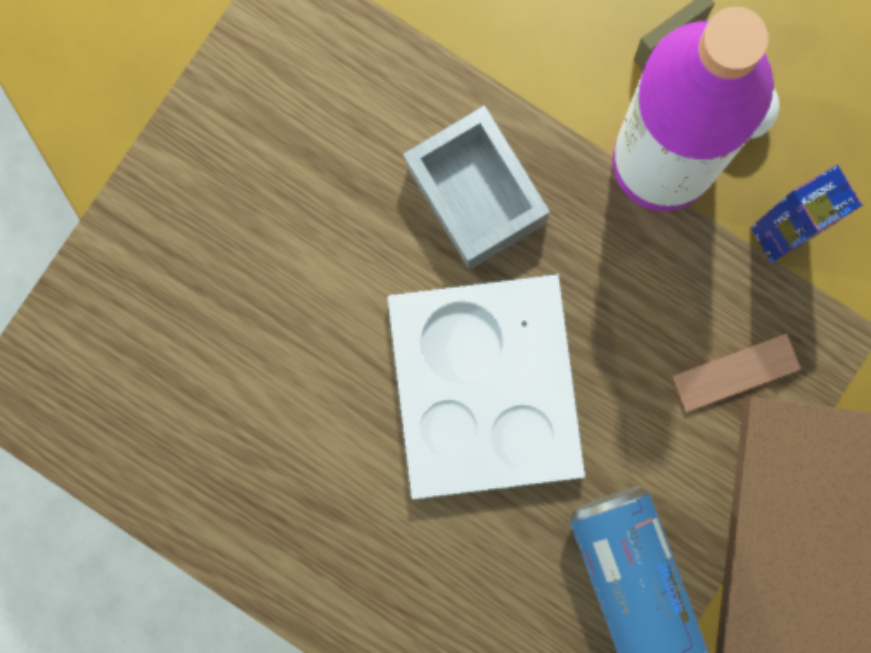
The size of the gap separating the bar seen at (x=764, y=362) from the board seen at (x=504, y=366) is 67 mm.
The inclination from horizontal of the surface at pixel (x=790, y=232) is 90 degrees.
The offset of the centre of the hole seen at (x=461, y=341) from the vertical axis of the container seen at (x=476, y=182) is 101 mm.
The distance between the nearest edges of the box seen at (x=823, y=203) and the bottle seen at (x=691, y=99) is 38 mm.
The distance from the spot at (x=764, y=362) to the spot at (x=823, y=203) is 124 mm.
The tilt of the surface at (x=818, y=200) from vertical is 90 degrees.
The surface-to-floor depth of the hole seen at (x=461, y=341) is 9 mm.
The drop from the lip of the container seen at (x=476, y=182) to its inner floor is 25 mm.
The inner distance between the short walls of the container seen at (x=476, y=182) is 65 mm.
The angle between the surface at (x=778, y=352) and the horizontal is 0 degrees.
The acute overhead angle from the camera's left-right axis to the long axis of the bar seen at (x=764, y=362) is 20 degrees.
